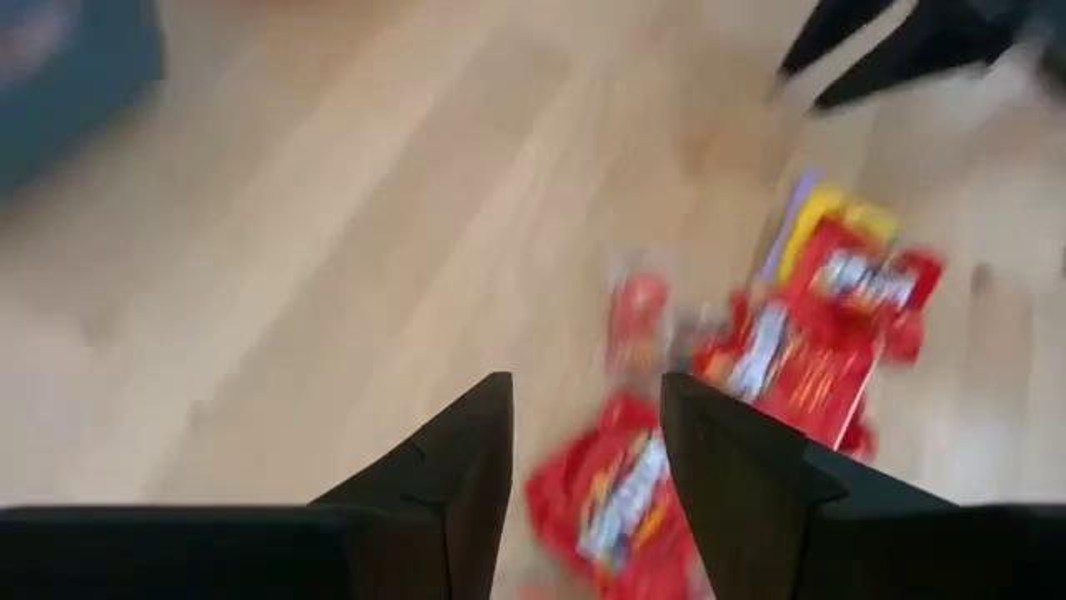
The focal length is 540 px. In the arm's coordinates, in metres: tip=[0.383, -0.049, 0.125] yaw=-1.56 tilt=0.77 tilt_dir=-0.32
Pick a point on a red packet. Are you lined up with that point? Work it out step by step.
Red packet: at (620, 485)
Where the gripper would land if lowered straight down: (471, 459)
Gap right in the image ≈ 0.055 m
Gap up in the image ≈ -0.011 m
Image right, in the arm's axes = (cos(yaw), sin(yaw)) = (cos(-1.56), sin(-1.56)) = (0.011, -1.000)
Image up, in the arm's axes = (-sin(yaw), cos(yaw)) = (1.000, 0.011)
Move = gap right · image right + gap up · image up = 0.055 · (0.011, -1.000) + (-0.011) · (1.000, 0.011) = (-0.010, -0.055) m
New position = tip + move = (0.383, -0.049) + (-0.010, -0.055) = (0.373, -0.104) m
Distance to move = √((-0.010)² + (-0.055)²) = 0.056 m
Lined up (within 0.02 m)? 0.056 ≥ 0.02, so no
